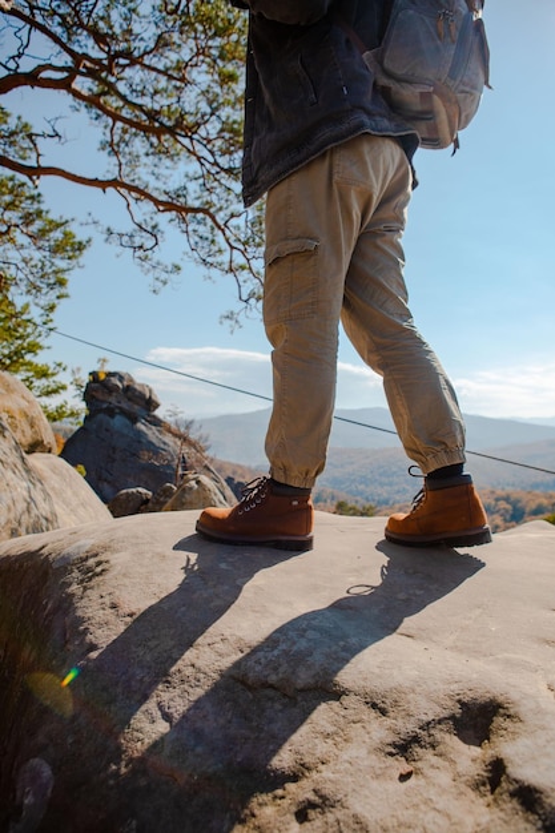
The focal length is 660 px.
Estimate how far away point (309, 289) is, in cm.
154.0
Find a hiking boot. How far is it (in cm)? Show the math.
Location: (262, 519)
Edges: (197, 520), (312, 518)
Span in pixels = √((312 - 197)² + (520 - 518)²) = 115 px
Actual span ≈ 28.0 cm
Depth = focal length · actual span / span in pixels = 660 · 28.0 / 115 = 160.7 cm
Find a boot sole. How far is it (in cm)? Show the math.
Location: (260, 542)
Edges: (197, 531), (312, 546)
Span in pixels = √((312 - 197)² + (546 - 531)²) = 116 px
Actual span ≈ 28.3 cm
Depth = focal length · actual span / span in pixels = 660 · 28.3 / 116 = 161.0 cm
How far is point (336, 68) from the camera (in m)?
1.536
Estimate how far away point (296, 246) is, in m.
1.530
